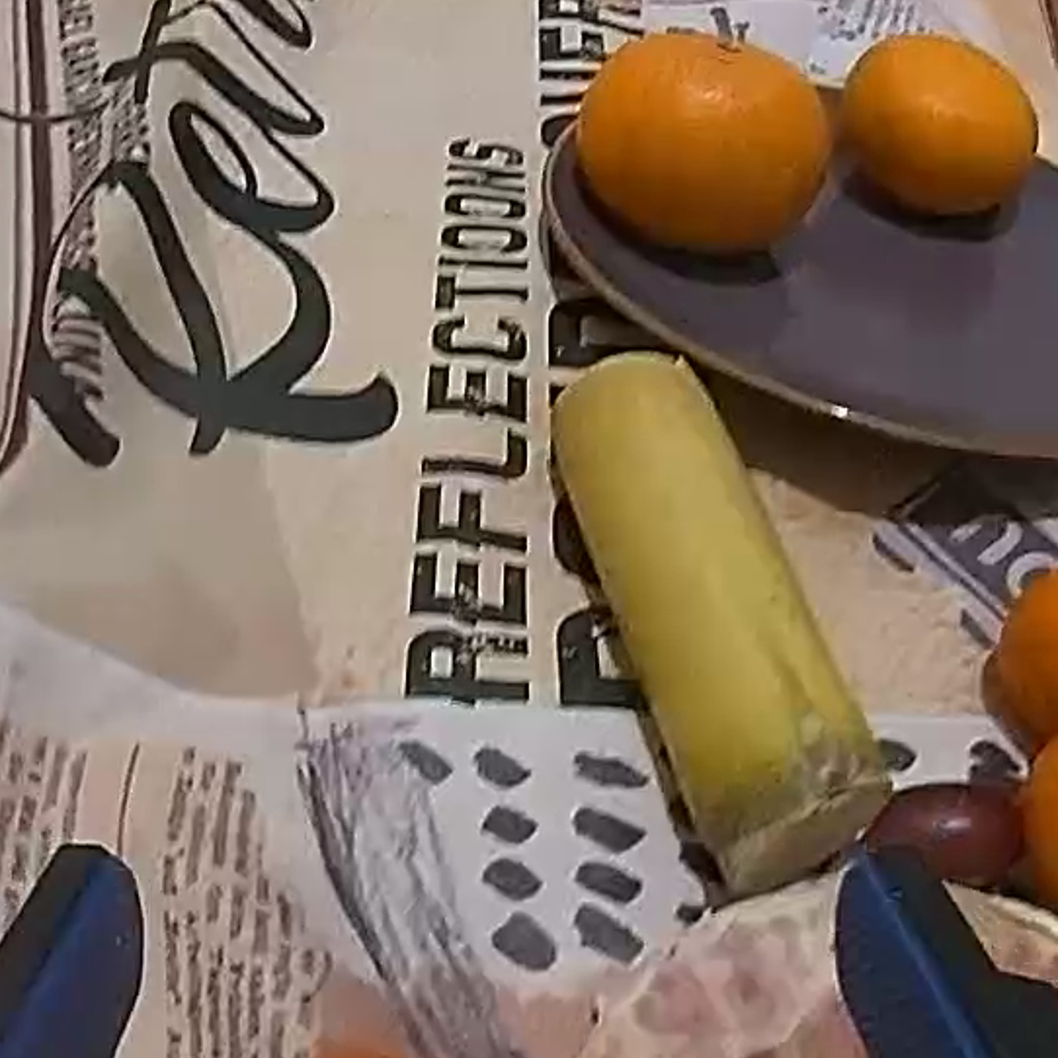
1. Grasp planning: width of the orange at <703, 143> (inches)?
2.6 inches.
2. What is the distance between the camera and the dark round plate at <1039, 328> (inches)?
12.1 inches.
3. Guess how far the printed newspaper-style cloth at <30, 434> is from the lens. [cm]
23.8 centimeters.
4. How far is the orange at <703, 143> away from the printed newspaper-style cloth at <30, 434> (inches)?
6.8 inches.
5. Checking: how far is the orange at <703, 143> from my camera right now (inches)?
11.1 inches.
